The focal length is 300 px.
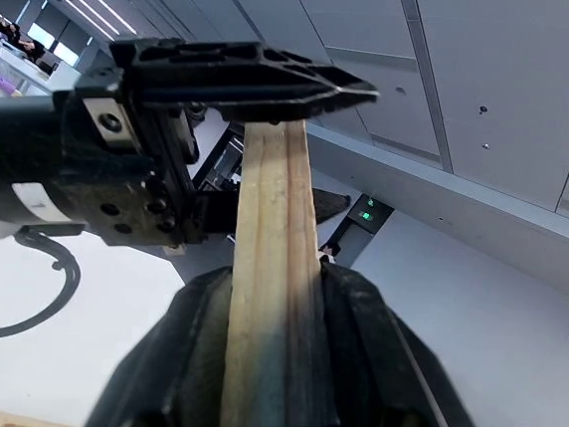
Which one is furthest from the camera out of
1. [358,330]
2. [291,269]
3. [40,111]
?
[40,111]

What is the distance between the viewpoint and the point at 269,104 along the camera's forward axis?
110 mm

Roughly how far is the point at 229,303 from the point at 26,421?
0.335 meters

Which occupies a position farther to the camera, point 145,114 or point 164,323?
point 145,114

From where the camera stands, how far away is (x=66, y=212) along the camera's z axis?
13.7 cm

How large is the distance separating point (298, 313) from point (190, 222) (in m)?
0.081

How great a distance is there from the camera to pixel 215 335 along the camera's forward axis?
0.237 feet

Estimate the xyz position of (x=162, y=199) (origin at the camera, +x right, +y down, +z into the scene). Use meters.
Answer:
(-0.049, -0.005, 0.123)

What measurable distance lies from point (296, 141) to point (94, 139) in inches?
3.01

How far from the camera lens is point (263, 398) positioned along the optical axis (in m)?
0.067

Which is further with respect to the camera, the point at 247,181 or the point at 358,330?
the point at 247,181

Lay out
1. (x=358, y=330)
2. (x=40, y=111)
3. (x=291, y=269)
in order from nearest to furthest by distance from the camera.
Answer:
(x=358, y=330) < (x=291, y=269) < (x=40, y=111)

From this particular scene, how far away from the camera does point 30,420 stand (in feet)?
0.894

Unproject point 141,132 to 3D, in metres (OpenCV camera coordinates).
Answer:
(-0.053, -0.030, 0.115)

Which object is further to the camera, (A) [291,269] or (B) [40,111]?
(B) [40,111]

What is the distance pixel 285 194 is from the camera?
0.355 feet

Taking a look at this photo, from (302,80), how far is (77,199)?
0.324 ft

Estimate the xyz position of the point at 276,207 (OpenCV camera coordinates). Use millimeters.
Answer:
(-3, -2, 106)

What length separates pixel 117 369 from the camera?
0.059 meters

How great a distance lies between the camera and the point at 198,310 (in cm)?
7.0

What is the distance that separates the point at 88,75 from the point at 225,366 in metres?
0.113

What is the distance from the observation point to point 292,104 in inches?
4.34
